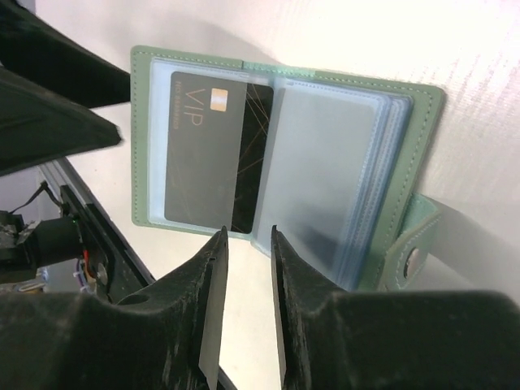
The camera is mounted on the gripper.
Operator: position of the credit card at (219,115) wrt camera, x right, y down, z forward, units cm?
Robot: [-2.2, -4.2, 16.7]
